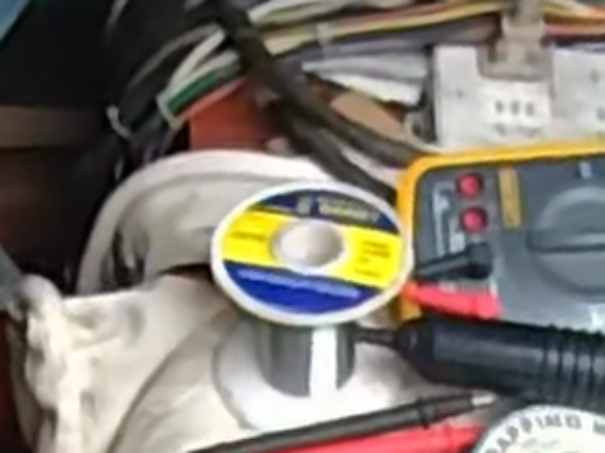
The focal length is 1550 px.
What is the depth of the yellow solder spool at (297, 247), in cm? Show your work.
Edges: (208, 258), (411, 258)
Actual size: about 6.7 cm
Apparent size = 411 - 208 = 203 px
Depth = focal length * actual size / apparent size = 1550 * 6.7 / 203 = 51.2 cm
